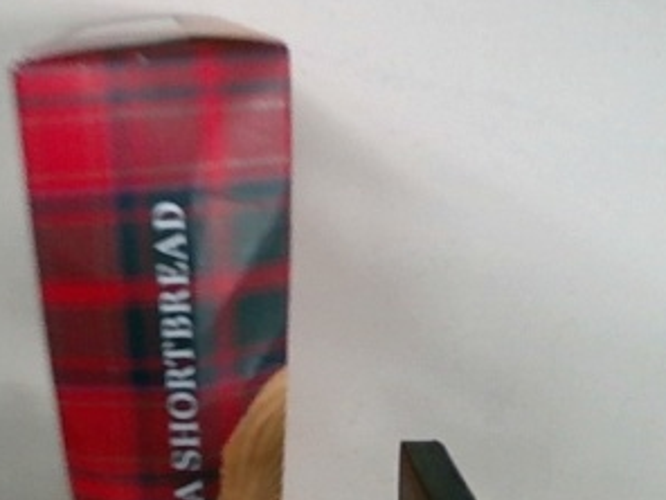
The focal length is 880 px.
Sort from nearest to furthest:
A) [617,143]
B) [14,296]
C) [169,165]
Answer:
1. [169,165]
2. [14,296]
3. [617,143]

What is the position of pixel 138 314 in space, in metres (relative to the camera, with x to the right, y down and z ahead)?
(-0.028, 0.009, 0.124)

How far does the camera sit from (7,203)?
0.217 m

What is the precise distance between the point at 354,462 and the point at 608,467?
76 millimetres

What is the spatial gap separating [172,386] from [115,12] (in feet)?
0.389

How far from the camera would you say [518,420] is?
266mm

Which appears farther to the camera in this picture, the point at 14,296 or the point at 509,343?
the point at 509,343

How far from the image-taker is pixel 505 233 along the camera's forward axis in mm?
250

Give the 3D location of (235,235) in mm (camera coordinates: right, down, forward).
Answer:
(-14, -2, 127)

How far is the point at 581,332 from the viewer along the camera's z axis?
263 mm

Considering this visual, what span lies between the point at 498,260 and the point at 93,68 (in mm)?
159

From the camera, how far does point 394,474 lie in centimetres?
26.3

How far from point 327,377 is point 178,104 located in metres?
0.142

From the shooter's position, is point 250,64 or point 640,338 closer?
point 250,64

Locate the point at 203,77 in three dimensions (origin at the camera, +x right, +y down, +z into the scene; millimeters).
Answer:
(-18, -24, 121)

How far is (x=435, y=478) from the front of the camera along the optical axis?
0.451 feet

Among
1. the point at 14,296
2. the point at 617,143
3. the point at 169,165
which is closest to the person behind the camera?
the point at 169,165

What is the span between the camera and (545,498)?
0.275 metres

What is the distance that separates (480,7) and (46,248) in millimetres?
149

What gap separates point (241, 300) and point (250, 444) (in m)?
0.023

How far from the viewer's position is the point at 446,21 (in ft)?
0.755

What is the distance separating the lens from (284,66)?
12.9 centimetres

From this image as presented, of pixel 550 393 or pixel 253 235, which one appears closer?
pixel 253 235
